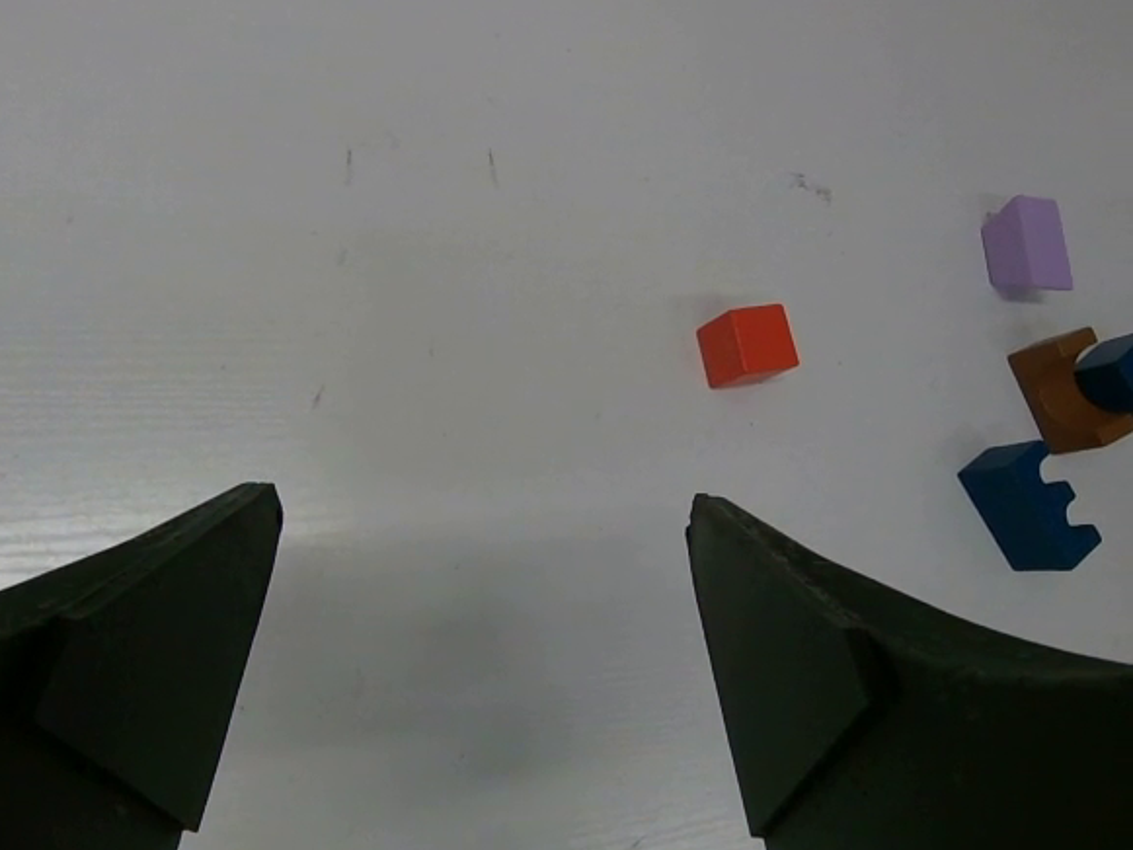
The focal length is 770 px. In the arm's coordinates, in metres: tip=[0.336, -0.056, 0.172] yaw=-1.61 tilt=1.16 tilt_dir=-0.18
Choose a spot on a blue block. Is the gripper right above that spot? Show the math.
Blue block: pixel (1022, 507)
Going straight down, the gripper lands at: (372, 562)
Error right in the image ≈ 0.307 m
Error up in the image ≈ 0.031 m
Image right, in the arm's axes = (cos(yaw), sin(yaw)) = (cos(-1.61), sin(-1.61)) = (-0.039, -0.999)
Image up, in the arm's axes = (-sin(yaw), cos(yaw)) = (0.999, -0.039)
Move = error right × image right + error up × image up = 0.307 × (-0.039, -0.999) + 0.031 × (0.999, -0.039) = (0.019, -0.308) m
New position = tip + move = (0.336, -0.056) + (0.019, -0.308) = (0.355, -0.364) m
Distance to move = √(0.019² + (-0.308)²) = 0.309 m
Lined up (within 0.02 m)? 0.309 ≥ 0.02, so no
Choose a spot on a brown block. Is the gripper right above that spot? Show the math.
Brown block: pixel (1069, 424)
Going straight down, the gripper lands at: (372, 562)
Error right in the image ≈ 0.360 m
Error up in the image ≈ 0.079 m
Image right, in the arm's axes = (cos(yaw), sin(yaw)) = (cos(-1.61), sin(-1.61)) = (-0.039, -0.999)
Image up, in the arm's axes = (-sin(yaw), cos(yaw)) = (0.999, -0.039)
Move = error right × image right + error up × image up = 0.360 × (-0.039, -0.999) + 0.079 × (0.999, -0.039) = (0.065, -0.363) m
New position = tip + move = (0.336, -0.056) + (0.065, -0.363) = (0.401, -0.419) m
Distance to move = √(0.065² + (-0.363)²) = 0.369 m
Lined up (within 0.02 m)? 0.369 ≥ 0.02, so no
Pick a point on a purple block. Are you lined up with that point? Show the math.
Purple block: pixel (1026, 250)
Going straight down, the gripper lands at: (372, 562)
Error right in the image ≈ 0.334 m
Error up in the image ≈ 0.169 m
Image right, in the arm's axes = (cos(yaw), sin(yaw)) = (cos(-1.61), sin(-1.61)) = (-0.039, -0.999)
Image up, in the arm's axes = (-sin(yaw), cos(yaw)) = (0.999, -0.039)
Move = error right × image right + error up × image up = 0.334 × (-0.039, -0.999) + 0.169 × (0.999, -0.039) = (0.156, -0.340) m
New position = tip + move = (0.336, -0.056) + (0.156, -0.340) = (0.492, -0.396) m
Distance to move = √(0.156² + (-0.340)²) = 0.374 m
Lined up (within 0.02 m)? 0.374 ≥ 0.02, so no
